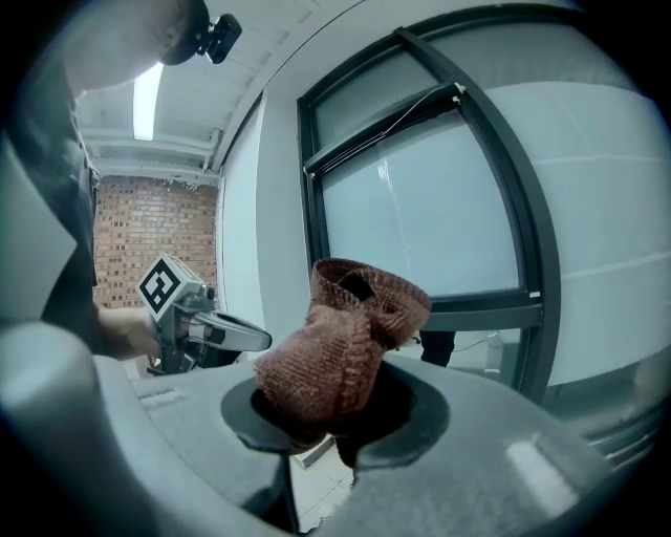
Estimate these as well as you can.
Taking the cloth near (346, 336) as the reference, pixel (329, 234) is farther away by 0.801 m.
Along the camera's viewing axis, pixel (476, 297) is 0.404 m out.
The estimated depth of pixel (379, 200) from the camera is 0.677 m.
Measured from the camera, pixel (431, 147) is 0.508 m away.
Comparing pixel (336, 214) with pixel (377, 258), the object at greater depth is pixel (336, 214).
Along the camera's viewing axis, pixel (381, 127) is 0.559 m out.
